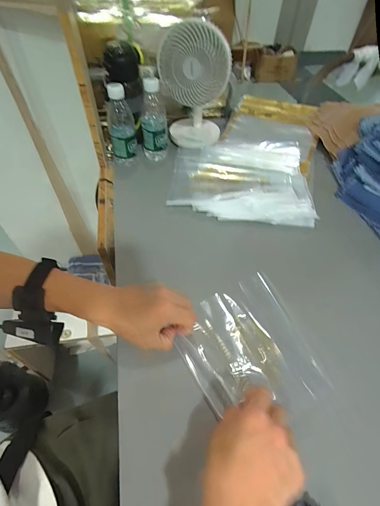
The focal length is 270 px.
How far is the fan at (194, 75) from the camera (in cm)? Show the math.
Endpoints: (190, 17), (203, 147)
Physical size ≈ 30.8 cm
Size in pixels = sqrt((203 - 190)^2 + (147 - 17)^2) = 131 px
Depth = focal length * physical size / size in pixels = 270 * 30.8 / 131 = 63.5 cm
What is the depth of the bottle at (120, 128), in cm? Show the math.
Endpoints: (113, 82), (127, 164)
Physical size ≈ 18.7 cm
Size in pixels = sqrt((127 - 113)^2 + (164 - 82)^2) = 83 px
Depth = focal length * physical size / size in pixels = 270 * 18.7 / 83 = 60.8 cm
